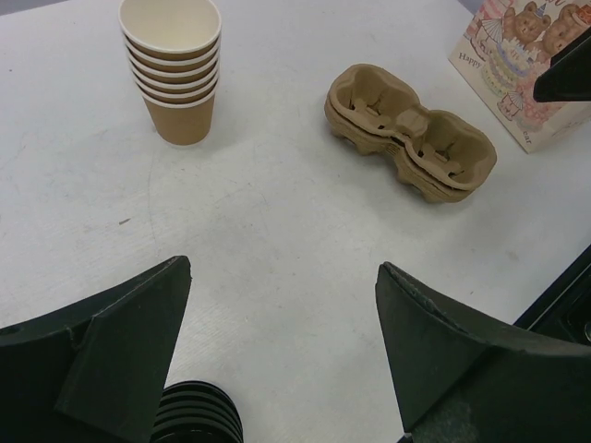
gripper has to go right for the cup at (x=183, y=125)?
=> no
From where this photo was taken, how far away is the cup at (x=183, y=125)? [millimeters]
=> approx. 396 mm
